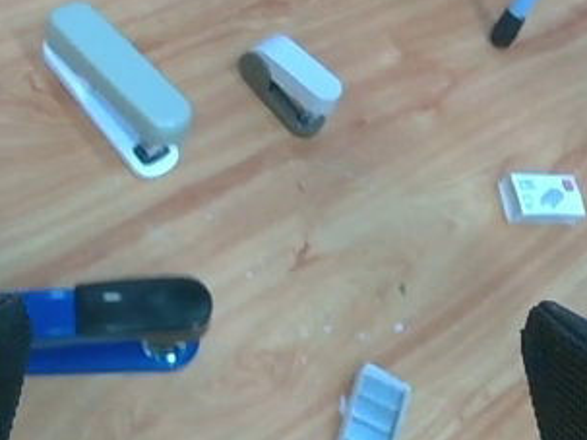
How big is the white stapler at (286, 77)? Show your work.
True size ≈ 6.1 cm
Opposite edges: (256, 47), (326, 117)
Size in the image = √((326 - 256)² + (117 - 47)²) = 99 px
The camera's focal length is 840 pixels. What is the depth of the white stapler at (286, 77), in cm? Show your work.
Distance from the camera = focal length × true size / size in the image = 840 × 6.1 / 99 = 51.8 cm
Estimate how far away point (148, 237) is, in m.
0.468
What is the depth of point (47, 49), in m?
0.483
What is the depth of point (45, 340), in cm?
38.2
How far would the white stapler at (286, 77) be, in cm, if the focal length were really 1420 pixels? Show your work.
Distance from the camera = focal length × true size / size in the image = 1420 × 6.1 / 99 = 87.5 cm
